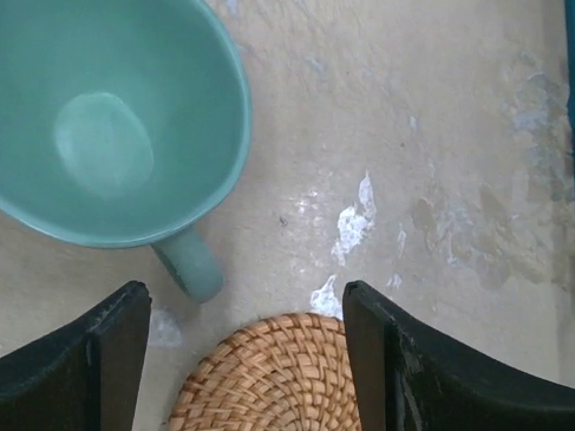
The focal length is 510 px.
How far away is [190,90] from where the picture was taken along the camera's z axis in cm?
17.7

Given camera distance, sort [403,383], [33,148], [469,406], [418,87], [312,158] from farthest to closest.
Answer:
[418,87]
[312,158]
[33,148]
[403,383]
[469,406]

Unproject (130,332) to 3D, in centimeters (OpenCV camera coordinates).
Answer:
(-3.8, 2.8, 12.2)

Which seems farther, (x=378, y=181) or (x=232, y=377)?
(x=378, y=181)

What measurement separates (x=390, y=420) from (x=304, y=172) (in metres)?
0.14

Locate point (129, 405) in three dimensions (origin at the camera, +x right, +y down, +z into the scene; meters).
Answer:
(-0.038, 0.046, 0.120)

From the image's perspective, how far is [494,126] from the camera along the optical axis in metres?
0.26

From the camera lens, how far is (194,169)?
172 millimetres

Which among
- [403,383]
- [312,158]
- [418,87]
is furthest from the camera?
[418,87]

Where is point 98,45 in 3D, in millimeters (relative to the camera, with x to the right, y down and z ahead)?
(-67, -60, 179)

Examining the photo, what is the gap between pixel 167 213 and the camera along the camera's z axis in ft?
0.51

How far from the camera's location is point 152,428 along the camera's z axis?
7.20 inches

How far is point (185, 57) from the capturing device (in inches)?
6.79

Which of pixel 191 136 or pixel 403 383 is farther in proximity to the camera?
pixel 191 136

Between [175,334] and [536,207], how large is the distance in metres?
0.18

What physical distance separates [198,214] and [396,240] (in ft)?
0.37

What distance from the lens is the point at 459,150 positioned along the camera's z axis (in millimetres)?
249

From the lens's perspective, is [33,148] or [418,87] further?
[418,87]

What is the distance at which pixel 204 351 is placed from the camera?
0.19m

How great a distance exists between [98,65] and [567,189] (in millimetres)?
226

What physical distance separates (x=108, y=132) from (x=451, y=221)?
0.15 m

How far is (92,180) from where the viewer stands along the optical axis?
0.623 ft

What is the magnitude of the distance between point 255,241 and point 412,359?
0.413ft
